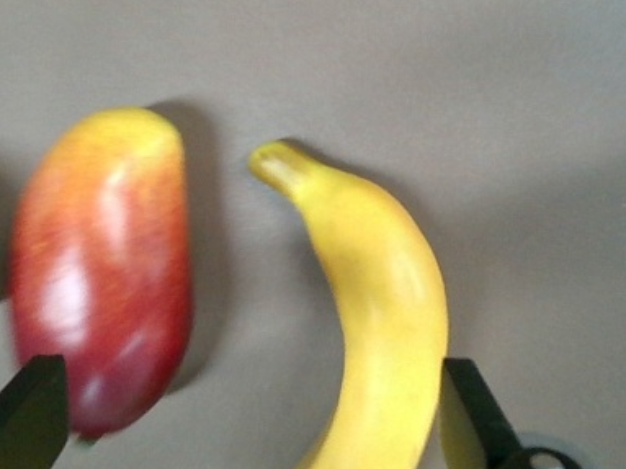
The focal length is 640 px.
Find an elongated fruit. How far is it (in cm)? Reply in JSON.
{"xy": [100, 247], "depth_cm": 20.9}
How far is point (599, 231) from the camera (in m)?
0.23
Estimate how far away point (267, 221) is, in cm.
25.4
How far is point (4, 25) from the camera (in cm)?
26.8
